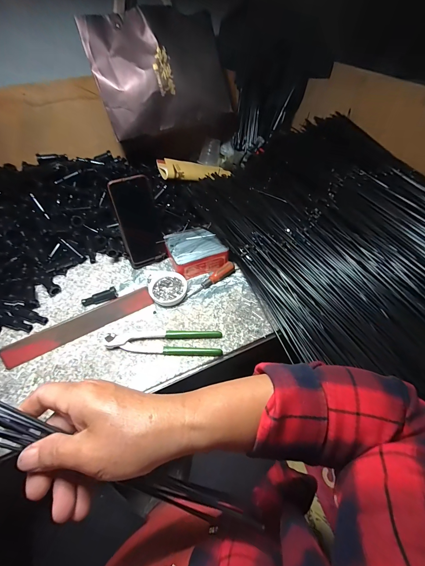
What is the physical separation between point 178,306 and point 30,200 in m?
0.411

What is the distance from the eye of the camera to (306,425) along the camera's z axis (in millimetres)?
207

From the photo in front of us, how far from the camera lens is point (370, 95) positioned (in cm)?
58.6

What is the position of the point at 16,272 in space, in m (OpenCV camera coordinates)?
(-0.401, -0.021, 0.530)

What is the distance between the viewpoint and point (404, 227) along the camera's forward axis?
42.3 cm

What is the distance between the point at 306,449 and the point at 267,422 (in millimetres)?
44

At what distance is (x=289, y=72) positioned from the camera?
73.4 cm

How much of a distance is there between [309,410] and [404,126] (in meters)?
0.638

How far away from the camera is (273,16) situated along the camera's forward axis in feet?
2.363

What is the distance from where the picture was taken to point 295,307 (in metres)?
0.462

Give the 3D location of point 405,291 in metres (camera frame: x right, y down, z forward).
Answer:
(0.287, 0.013, 0.392)

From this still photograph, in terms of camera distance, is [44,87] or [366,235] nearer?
[366,235]

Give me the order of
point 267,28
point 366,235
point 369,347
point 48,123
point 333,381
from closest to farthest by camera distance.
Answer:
point 333,381 < point 369,347 < point 366,235 < point 48,123 < point 267,28

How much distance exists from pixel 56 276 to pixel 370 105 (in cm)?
79.8

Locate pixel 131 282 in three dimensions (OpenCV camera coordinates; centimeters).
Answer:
(-17.2, -0.1, 55.3)

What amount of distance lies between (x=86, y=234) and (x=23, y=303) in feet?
0.641

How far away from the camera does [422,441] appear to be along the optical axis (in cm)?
20.0

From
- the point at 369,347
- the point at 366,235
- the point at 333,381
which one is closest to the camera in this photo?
the point at 333,381

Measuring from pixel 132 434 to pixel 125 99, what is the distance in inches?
25.27

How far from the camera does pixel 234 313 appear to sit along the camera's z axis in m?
0.501

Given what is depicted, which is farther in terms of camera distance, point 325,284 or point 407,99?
point 407,99

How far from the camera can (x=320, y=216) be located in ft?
1.623

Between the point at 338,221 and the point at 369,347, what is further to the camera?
the point at 338,221
